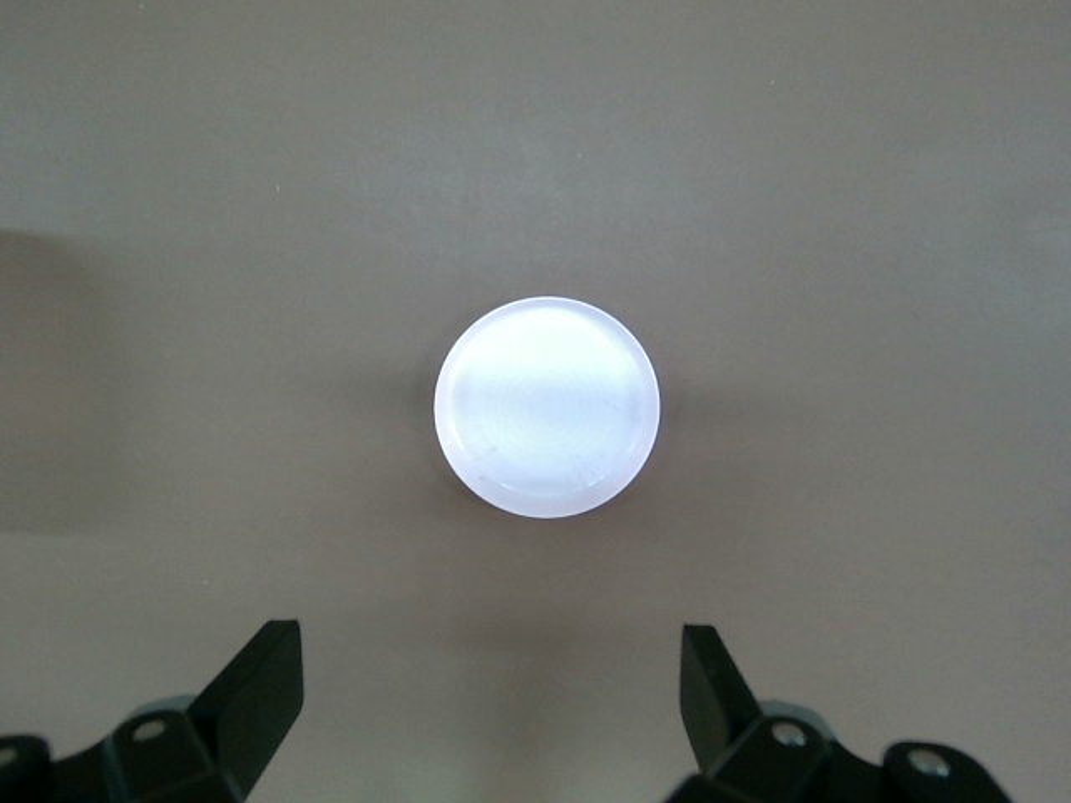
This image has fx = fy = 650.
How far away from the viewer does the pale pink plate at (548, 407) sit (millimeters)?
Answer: 541
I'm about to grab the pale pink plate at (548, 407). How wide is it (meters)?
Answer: 0.186
